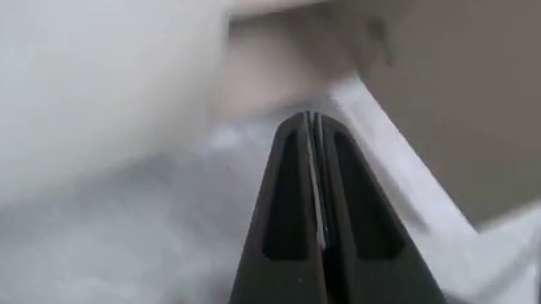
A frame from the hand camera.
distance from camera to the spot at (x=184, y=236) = 795 millimetres.
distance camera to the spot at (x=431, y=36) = 736 millimetres.
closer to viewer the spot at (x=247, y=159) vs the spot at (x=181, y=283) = The spot at (x=181, y=283).
